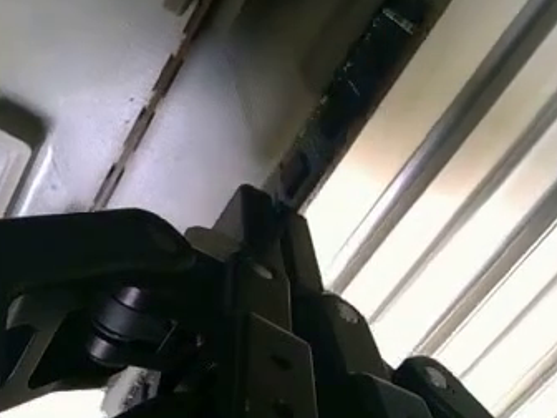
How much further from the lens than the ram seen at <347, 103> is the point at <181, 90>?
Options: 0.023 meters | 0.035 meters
0.023 meters

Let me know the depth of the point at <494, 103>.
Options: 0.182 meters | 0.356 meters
0.182 meters

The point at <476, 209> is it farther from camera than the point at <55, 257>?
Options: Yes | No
Yes

